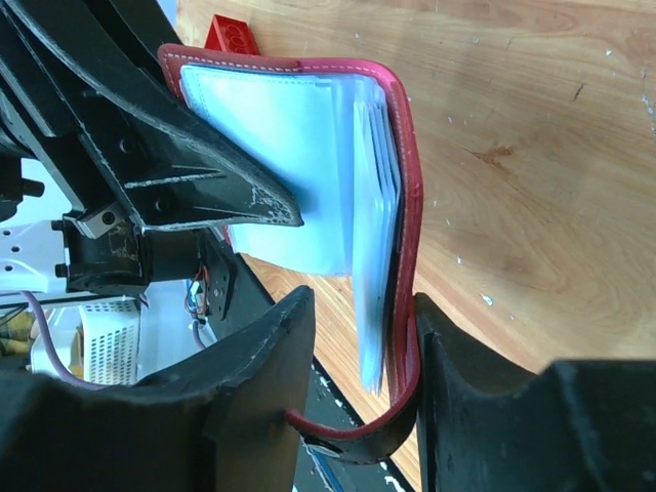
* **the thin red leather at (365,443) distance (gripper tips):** 51 millimetres
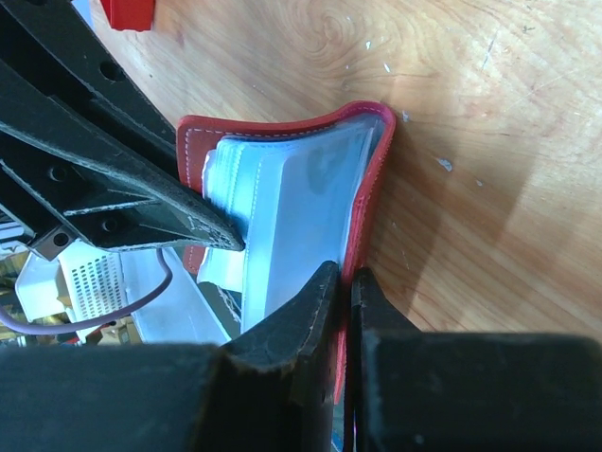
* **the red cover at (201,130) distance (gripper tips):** 71 millimetres
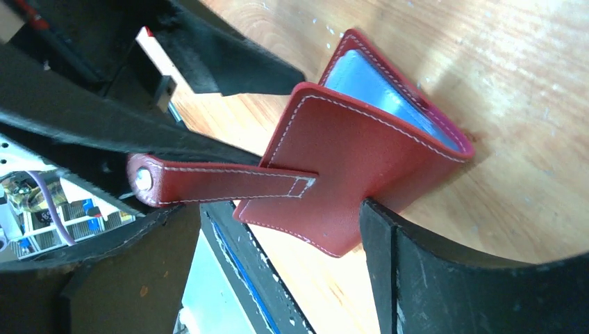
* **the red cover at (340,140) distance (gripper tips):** 48 millimetres
